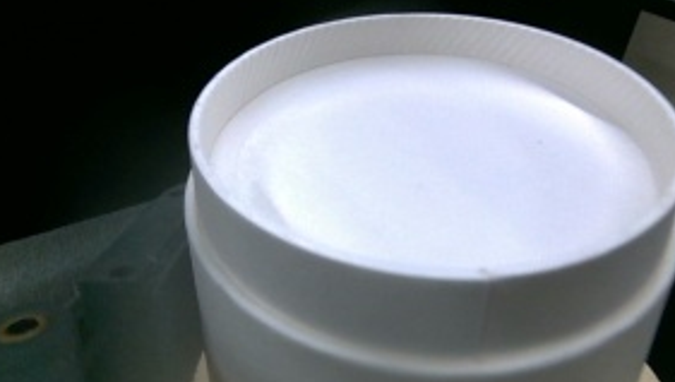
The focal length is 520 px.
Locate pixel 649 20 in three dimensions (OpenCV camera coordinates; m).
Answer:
(0.890, -0.486, 1.424)

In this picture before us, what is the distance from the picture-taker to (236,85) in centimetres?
8.9

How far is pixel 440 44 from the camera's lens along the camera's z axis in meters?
0.110

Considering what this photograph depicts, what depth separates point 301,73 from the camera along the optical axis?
0.103 metres

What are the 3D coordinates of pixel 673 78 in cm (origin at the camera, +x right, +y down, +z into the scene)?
(94.5, -31.7, 140.6)

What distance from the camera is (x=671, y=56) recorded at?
4.575 feet

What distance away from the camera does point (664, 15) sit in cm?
102.4

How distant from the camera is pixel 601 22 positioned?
1114 mm

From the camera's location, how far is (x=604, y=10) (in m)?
1.098

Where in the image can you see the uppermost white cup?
(435, 222)

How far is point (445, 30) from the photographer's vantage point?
0.109m
